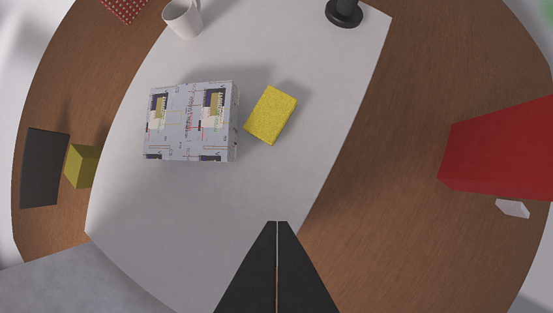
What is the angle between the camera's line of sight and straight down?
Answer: roughly 4 deg
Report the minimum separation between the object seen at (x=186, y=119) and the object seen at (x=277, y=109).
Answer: roughly 16 mm
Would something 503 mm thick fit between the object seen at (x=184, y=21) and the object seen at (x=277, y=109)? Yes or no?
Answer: no
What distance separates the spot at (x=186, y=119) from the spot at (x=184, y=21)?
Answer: roughly 217 mm
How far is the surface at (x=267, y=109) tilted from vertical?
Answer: roughly 90 deg
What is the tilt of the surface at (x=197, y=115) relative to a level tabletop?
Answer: roughly 0 deg
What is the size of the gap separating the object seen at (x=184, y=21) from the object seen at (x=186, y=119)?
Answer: roughly 140 mm
